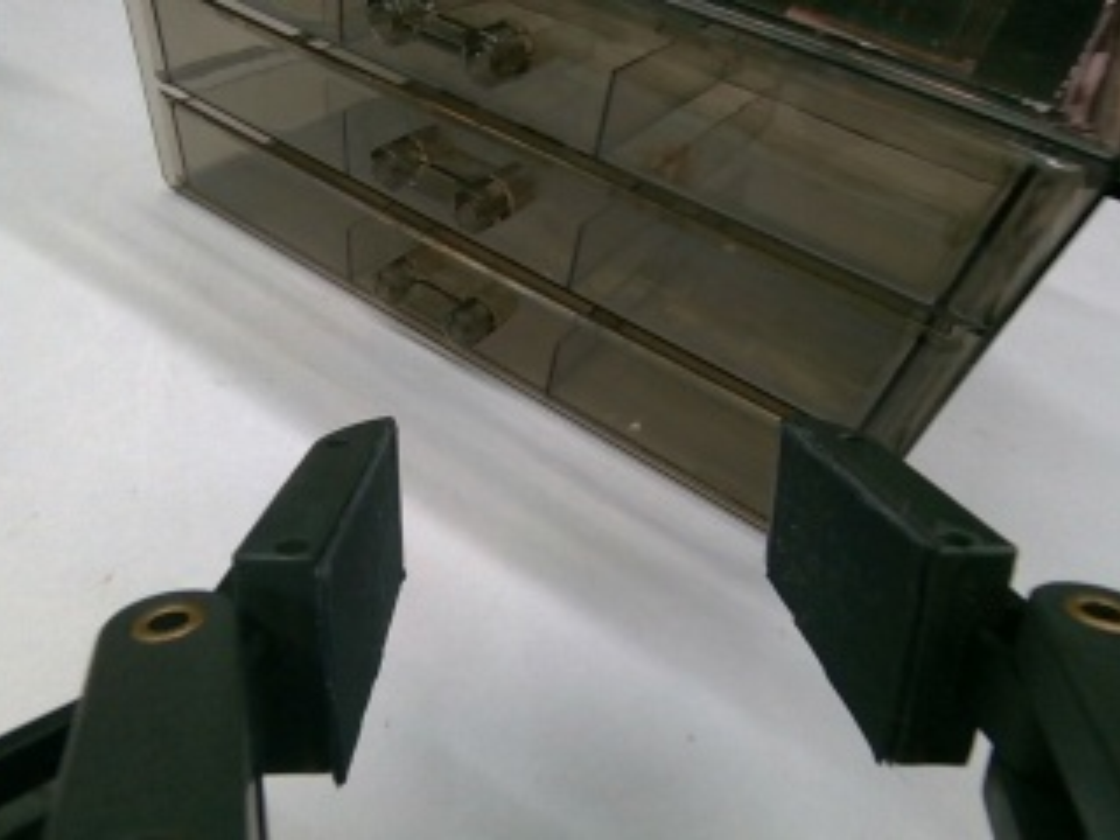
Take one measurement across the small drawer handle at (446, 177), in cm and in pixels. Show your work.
True size ≈ 3.6 cm
Edge pixels: (378, 147), (519, 209)
Apparent size = √((519 - 378)² + (209 - 147)²) = 154 px
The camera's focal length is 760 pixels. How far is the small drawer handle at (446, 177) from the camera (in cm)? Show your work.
Depth = focal length × true size / apparent size = 760 × 3.6 / 154 = 17.8 cm
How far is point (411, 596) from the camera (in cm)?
16.2
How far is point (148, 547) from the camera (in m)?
0.162
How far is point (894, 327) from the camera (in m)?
0.140
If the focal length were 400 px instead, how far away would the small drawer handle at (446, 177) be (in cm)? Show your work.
Depth = focal length × true size / apparent size = 400 × 3.6 / 154 = 9.4 cm
